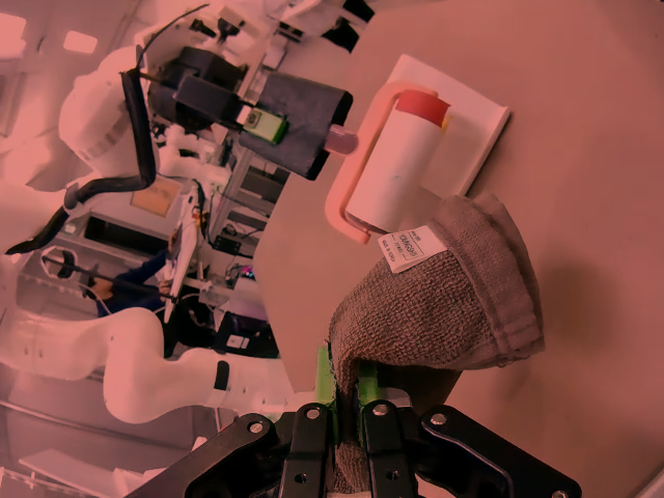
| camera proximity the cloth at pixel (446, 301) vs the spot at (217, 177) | cloth at pixel (446, 301) |
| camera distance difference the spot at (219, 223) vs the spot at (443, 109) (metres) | 1.657 |
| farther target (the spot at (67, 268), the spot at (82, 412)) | spot at (82, 412) |
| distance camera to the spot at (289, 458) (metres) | 0.085 |
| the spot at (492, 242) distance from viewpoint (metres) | 0.135 |
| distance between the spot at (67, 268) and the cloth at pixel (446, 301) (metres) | 2.225 |
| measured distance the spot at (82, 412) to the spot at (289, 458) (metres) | 3.662 |
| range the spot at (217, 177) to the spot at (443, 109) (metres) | 1.823 |
